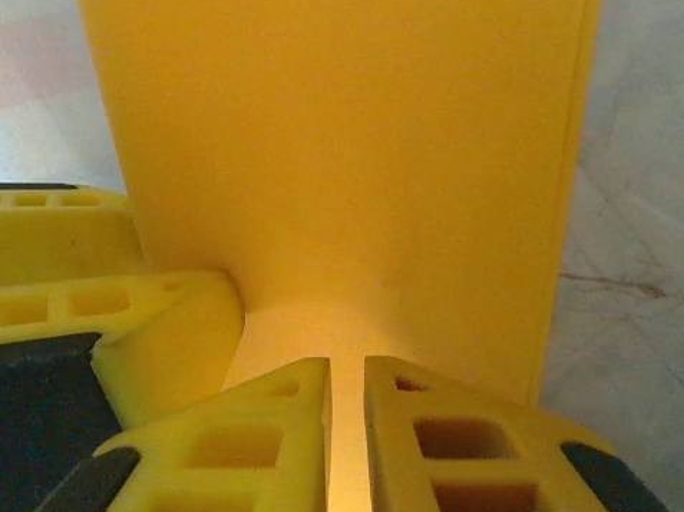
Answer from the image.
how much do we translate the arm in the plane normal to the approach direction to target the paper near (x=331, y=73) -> Left by 0.2 cm, up by 4.9 cm.
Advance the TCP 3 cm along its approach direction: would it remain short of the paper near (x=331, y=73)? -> No.
